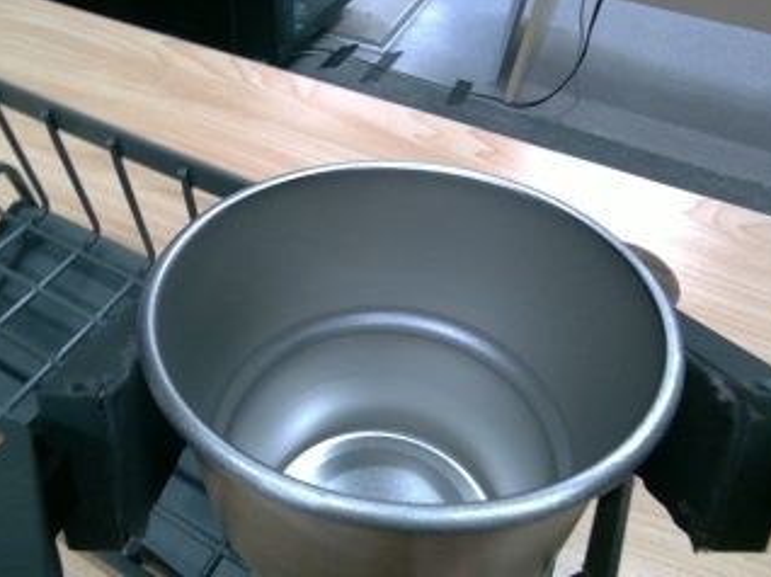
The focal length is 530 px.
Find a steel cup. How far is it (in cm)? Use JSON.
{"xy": [406, 369], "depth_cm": 11.9}
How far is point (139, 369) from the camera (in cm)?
7.0
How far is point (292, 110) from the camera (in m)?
0.34
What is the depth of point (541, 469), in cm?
9.4
